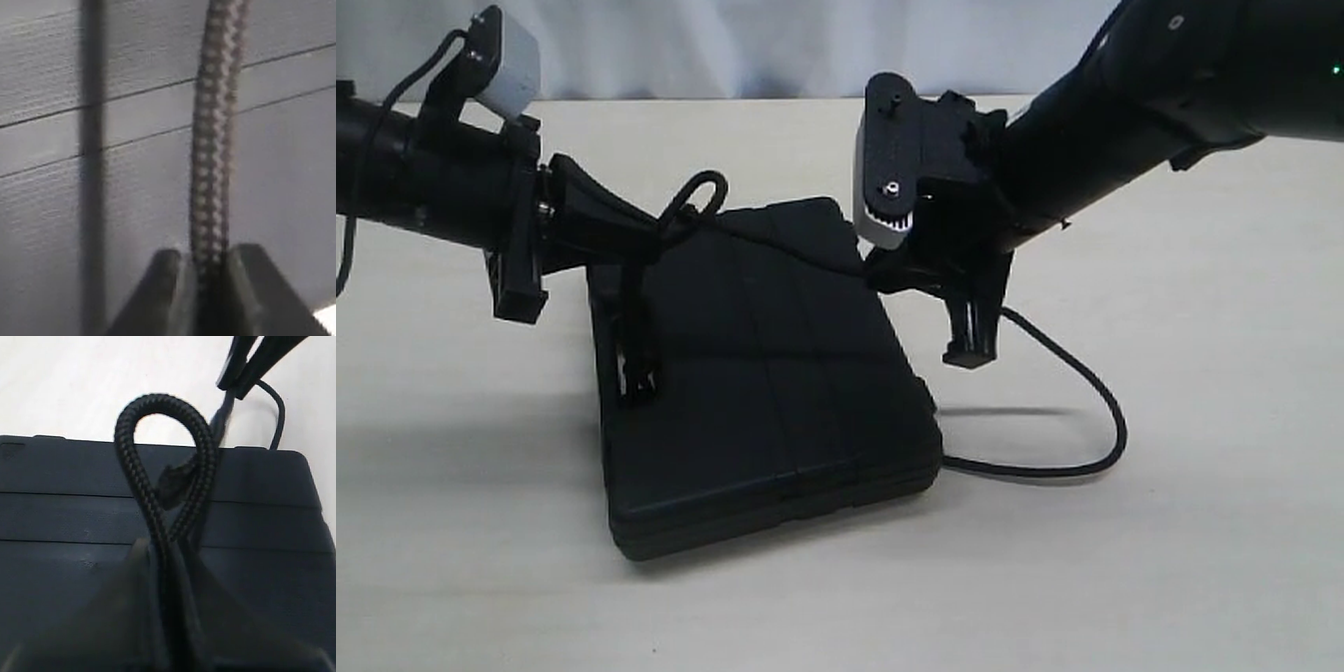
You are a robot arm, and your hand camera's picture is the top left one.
**Question:** How far apart, point to point, are the surface at (x=60, y=264) and the surface at (x=192, y=14)?
**Answer:** About 78 mm apart.

**Question:** Need to know the nearer one: the surface at (x=192, y=14) or the surface at (x=279, y=317).
**Answer:** Closer: the surface at (x=279, y=317)

**Question:** What distance separates the surface at (x=281, y=29) from the surface at (x=62, y=175)?
**Answer:** Best guess: 77 mm.

**Question:** In this photo, does the surface at (x=60, y=264) lie less than 350 mm from the point the shot was taken from? Reply YES or NO.
**Answer:** YES

**Question:** How far into the scene is the surface at (x=281, y=29), counting from the camera?
**Answer:** 216 mm, roughly.

